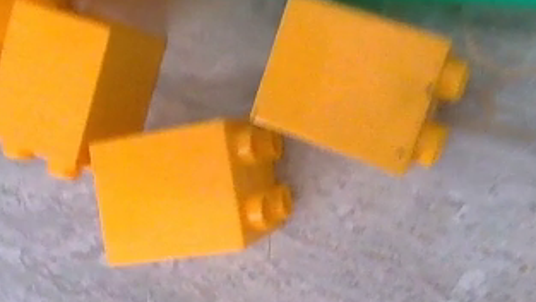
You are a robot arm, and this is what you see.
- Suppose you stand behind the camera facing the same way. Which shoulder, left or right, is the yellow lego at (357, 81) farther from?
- left
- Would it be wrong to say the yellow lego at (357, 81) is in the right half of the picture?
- no
